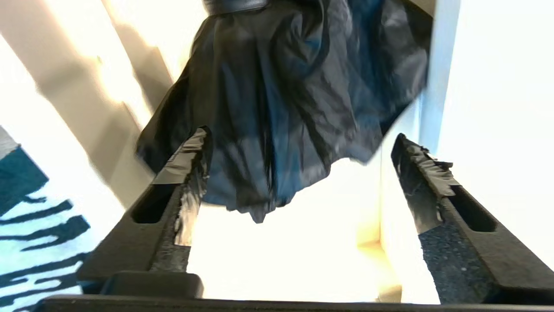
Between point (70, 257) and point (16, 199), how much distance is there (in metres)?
0.207

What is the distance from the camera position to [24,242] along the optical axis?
683 millimetres

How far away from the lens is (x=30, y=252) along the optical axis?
704 mm

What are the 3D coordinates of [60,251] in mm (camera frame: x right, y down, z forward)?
(-564, 244, 715)

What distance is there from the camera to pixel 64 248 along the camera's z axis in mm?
711

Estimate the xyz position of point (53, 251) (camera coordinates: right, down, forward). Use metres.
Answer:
(-0.578, 0.242, 0.711)

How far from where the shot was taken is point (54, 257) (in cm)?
72.5

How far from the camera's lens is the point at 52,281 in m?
0.770

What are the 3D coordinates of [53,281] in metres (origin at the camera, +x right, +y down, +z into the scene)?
(-0.626, 0.346, 0.771)

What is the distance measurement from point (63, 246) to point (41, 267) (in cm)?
10.5

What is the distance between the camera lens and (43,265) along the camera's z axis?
733 mm

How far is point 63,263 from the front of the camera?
741 millimetres

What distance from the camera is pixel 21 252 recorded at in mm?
699

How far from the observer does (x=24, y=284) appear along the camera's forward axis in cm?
76.3
